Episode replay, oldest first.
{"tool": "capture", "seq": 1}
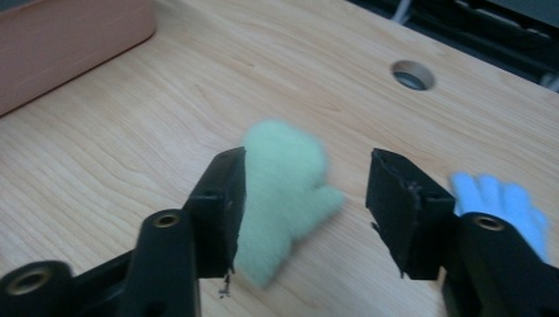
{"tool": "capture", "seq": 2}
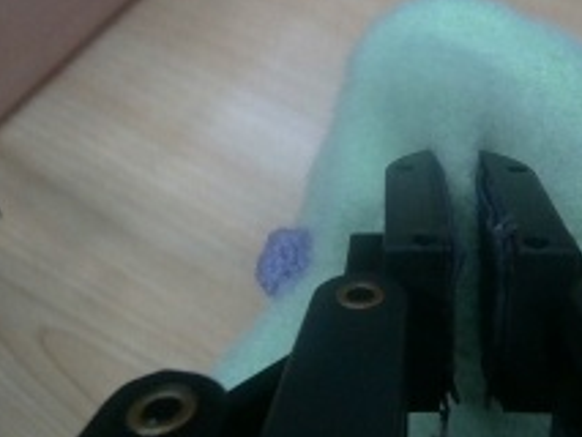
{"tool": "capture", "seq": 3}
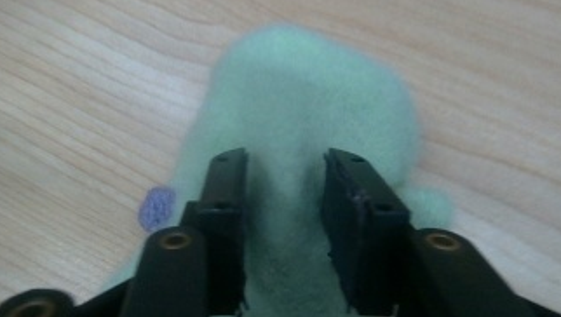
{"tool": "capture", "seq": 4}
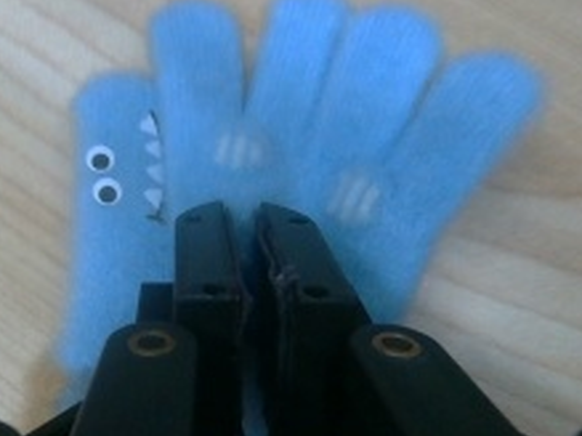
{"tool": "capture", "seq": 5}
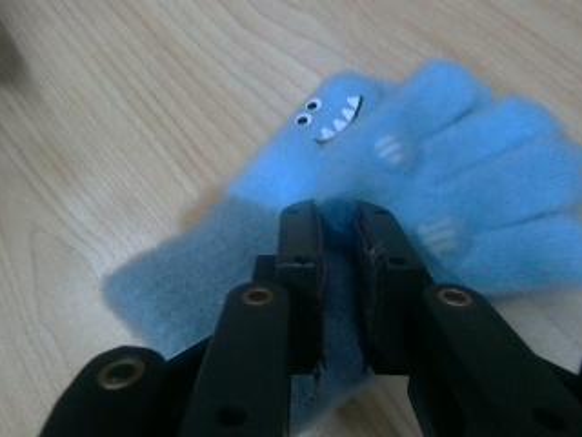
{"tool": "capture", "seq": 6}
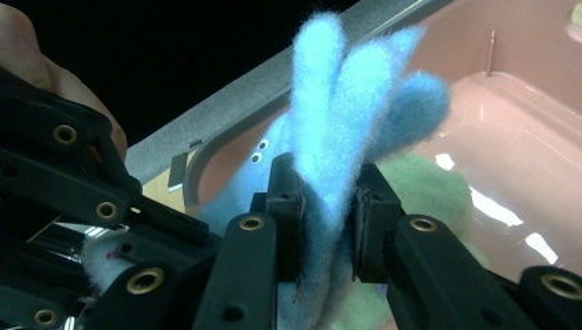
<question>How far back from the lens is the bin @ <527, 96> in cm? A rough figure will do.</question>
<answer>23</answer>
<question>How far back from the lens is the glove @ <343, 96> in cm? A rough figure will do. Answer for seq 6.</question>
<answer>7</answer>
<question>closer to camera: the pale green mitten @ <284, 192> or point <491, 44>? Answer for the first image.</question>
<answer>pale green mitten @ <284, 192></answer>
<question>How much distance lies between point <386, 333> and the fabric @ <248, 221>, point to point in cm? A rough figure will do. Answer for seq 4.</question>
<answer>3</answer>
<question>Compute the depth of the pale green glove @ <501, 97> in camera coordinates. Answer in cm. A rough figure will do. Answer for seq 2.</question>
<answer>9</answer>
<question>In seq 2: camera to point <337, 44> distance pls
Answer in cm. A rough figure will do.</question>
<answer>23</answer>
